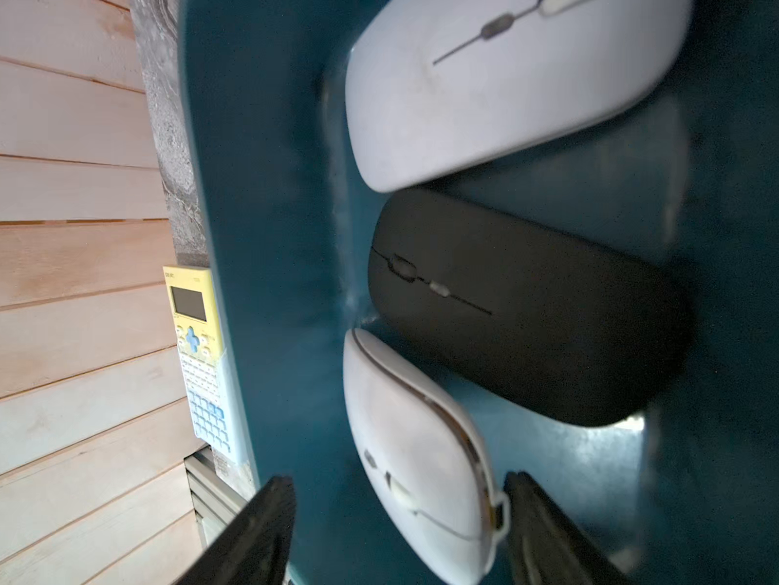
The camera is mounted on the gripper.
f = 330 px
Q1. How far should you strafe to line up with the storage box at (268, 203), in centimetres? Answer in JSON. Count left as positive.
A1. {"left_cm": 5.6}

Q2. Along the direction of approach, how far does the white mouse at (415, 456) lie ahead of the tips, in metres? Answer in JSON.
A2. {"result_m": 0.010}

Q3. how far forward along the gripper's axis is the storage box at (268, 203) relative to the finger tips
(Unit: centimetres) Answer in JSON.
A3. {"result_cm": 8.3}

